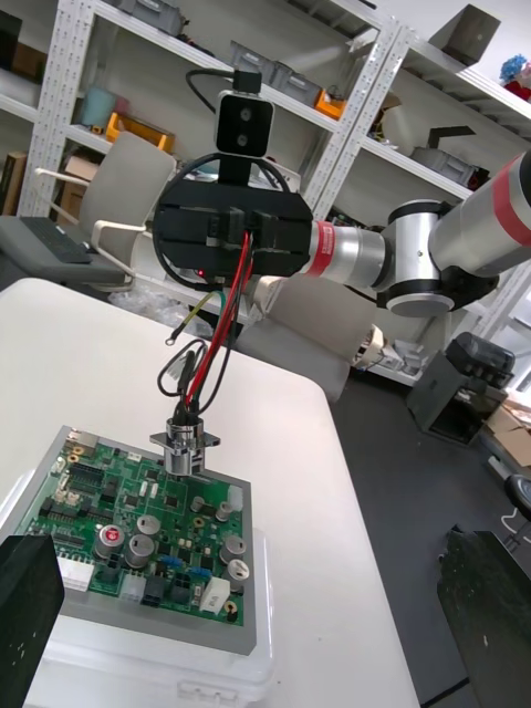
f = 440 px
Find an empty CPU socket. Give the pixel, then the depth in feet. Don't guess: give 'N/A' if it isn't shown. N/A
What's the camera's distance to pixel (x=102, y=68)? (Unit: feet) About 7.9 ft
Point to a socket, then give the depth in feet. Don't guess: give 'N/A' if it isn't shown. (x=186, y=448), 1.1 ft
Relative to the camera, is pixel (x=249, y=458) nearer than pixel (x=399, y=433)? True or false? True
